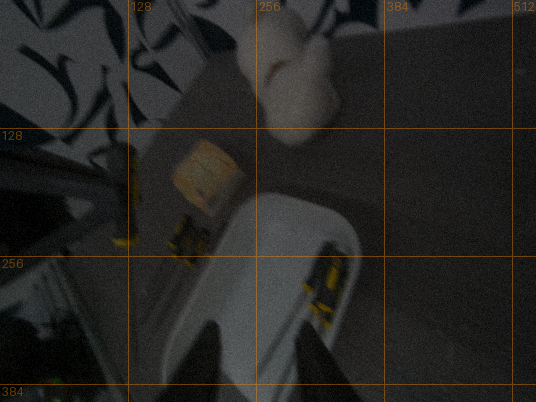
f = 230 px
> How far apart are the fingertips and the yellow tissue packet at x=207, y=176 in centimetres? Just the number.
33.6
